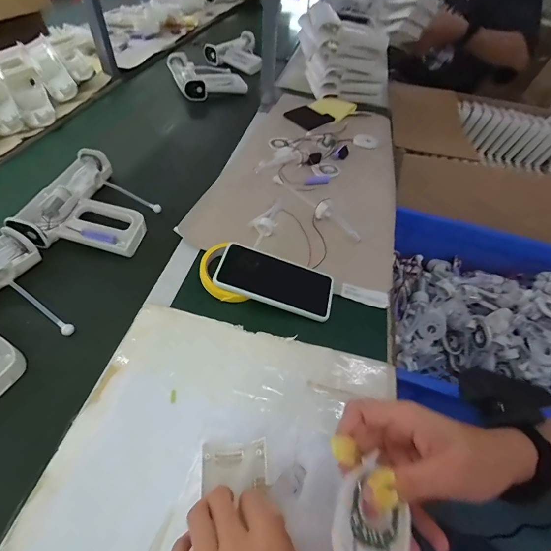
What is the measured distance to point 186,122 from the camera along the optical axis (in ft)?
2.674

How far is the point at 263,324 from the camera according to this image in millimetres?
409

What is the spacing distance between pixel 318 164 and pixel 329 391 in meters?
0.477

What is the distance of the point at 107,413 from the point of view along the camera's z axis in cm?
32.0

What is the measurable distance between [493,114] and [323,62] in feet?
2.042

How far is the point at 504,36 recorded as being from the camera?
89.8cm

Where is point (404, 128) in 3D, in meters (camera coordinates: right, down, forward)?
(0.405, -0.461, 0.976)

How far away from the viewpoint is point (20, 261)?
1.423ft

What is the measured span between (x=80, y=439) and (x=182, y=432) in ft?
0.319

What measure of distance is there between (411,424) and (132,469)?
10.37 inches

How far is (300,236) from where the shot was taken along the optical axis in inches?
21.64

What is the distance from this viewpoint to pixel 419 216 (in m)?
0.662

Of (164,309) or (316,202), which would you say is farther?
(316,202)

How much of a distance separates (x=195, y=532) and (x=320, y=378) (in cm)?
20.2

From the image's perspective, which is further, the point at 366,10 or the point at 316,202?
the point at 366,10

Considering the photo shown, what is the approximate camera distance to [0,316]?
15.40 inches

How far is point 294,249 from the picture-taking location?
0.552 meters

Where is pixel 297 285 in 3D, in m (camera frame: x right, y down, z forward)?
(0.033, 0.014, 0.443)

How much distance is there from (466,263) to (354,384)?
1.602ft

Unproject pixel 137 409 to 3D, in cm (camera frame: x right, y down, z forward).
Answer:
(-14.8, 14.4, 32.7)

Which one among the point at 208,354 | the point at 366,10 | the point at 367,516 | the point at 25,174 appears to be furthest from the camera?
the point at 366,10

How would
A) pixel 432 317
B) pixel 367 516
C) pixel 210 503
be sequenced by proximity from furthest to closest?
1. pixel 432 317
2. pixel 210 503
3. pixel 367 516

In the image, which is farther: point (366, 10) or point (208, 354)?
point (366, 10)
